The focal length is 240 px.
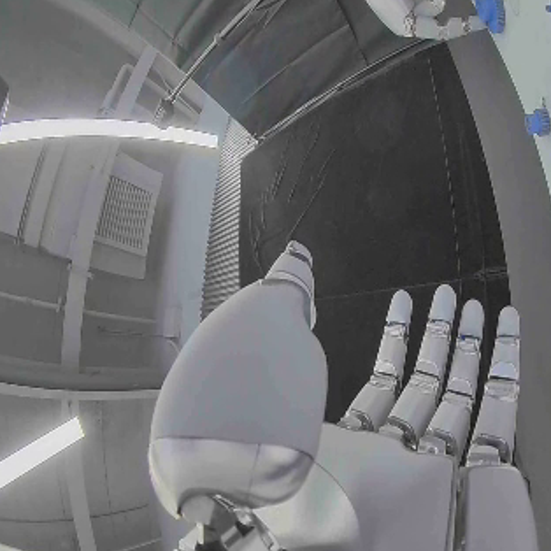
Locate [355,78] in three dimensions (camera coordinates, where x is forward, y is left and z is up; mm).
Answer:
(1055, -376, 840)

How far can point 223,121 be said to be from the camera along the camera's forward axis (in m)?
2.126

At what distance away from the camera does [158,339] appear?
7.734ft

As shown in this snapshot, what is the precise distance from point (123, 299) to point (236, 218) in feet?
4.575

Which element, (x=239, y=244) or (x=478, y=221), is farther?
(x=239, y=244)

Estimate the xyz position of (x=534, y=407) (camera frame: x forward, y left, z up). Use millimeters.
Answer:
(172, -339, -144)

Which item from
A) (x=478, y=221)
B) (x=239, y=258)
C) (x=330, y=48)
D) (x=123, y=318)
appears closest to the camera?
(x=478, y=221)

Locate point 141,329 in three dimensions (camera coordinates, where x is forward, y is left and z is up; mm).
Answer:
(2255, 1373, -407)

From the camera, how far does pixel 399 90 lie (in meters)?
0.782

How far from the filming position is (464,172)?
56.9 centimetres

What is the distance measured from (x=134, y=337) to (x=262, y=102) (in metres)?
2.045

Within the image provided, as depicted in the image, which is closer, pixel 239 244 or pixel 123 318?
pixel 239 244

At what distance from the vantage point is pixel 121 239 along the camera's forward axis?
2101 mm

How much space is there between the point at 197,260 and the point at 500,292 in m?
2.113

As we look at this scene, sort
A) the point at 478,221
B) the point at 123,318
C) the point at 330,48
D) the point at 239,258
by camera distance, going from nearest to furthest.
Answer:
1. the point at 478,221
2. the point at 330,48
3. the point at 239,258
4. the point at 123,318

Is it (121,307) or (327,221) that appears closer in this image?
(327,221)

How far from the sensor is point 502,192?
0.901ft

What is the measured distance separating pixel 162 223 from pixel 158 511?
251.9cm

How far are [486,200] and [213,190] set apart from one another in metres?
1.997

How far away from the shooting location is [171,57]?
1026 millimetres

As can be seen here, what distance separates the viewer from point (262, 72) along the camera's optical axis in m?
1.166

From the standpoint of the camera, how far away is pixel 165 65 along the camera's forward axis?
2182 mm

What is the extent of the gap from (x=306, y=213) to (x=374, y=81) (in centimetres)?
59.8
